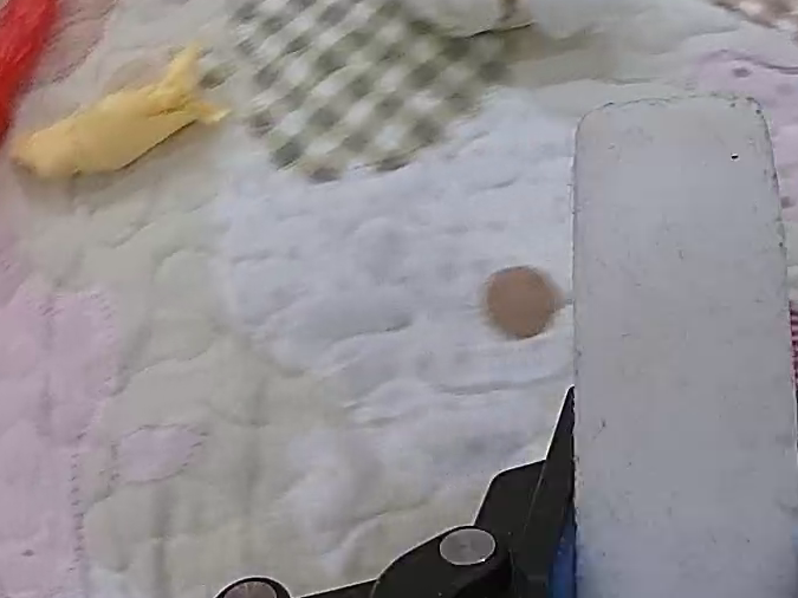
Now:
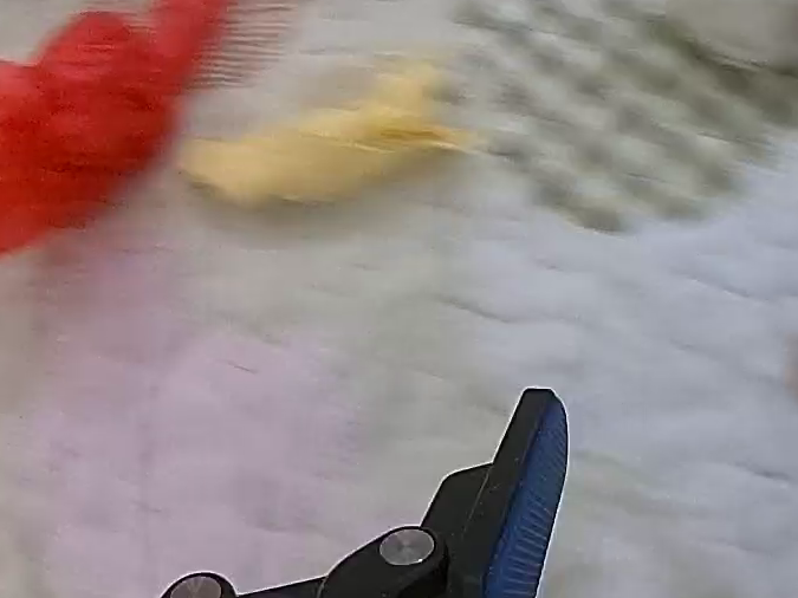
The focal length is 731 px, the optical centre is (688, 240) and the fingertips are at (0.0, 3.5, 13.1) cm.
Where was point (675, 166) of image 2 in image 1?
[394, 124]
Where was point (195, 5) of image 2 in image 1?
[26, 17]
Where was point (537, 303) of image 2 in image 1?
[264, 245]
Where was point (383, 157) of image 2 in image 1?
[156, 133]
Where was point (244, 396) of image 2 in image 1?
[43, 335]
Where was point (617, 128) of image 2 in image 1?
[348, 95]
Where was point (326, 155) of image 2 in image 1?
[109, 132]
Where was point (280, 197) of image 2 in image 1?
[76, 170]
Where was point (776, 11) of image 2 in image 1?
out of view
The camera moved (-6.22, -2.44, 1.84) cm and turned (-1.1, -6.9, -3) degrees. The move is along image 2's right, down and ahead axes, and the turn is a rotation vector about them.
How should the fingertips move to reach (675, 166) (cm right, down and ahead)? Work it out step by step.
Same point in image 1: (394, 124)
Lens distortion: too large to triangulate
Depth by eye: about 20.7 cm
Right of the camera = (x - centre x) * depth / focal length = (675 - 688) * 20.7 / 731 = -0.4 cm
Down from the camera = (y - centre y) * depth / focal length = (166 - 240) * 20.7 / 731 = -2.1 cm
From the fingertips = (right, down, depth) - fingertips = (-0.4, -2.1, 20.7) - (0.0, 3.5, 13.1) = (-0.4, -5.6, 7.6) cm
Between the fingers? no
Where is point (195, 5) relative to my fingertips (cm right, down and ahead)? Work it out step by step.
Same point in image 1: (26, 17)
Lens distortion: too large to triangulate
Depth by eye: about 19.2 cm
Right of the camera: about -16.3 cm
Down from the camera: about -7.8 cm
From the fingertips = (right, down, depth) - fingertips = (-16.3, -7.8, 19.2) - (0.0, 3.5, 13.1) = (-16.3, -11.3, 6.1) cm
Between the fingers? no
